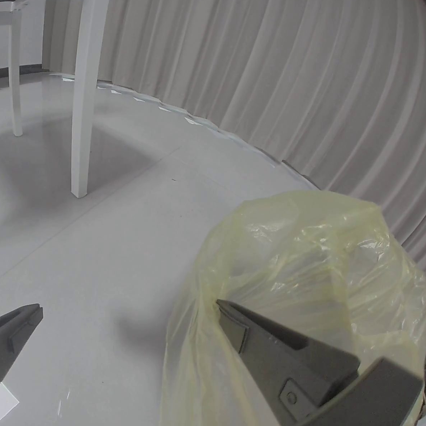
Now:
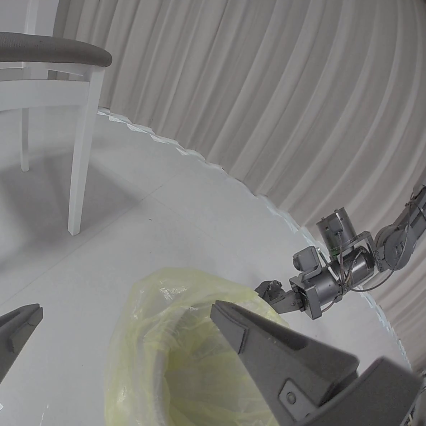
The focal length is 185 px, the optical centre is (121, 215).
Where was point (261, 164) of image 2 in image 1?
[280, 128]
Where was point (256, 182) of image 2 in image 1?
[278, 147]
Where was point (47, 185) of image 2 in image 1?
[45, 148]
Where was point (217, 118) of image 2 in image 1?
[229, 80]
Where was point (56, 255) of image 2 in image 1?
[56, 223]
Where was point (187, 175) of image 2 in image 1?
[204, 139]
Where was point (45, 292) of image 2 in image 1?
[42, 272]
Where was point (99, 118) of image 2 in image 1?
[99, 90]
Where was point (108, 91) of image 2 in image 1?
[108, 63]
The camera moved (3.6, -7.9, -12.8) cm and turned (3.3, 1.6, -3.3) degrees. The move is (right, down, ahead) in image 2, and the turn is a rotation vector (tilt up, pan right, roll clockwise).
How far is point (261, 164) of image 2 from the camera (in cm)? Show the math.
Match in image 1: (280, 128)
Lens distortion: too large to triangulate
Estimated depth ≈ 99.1 cm
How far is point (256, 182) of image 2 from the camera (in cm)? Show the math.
Match in image 1: (278, 147)
Lens distortion: too large to triangulate
Estimated depth ≈ 103.6 cm
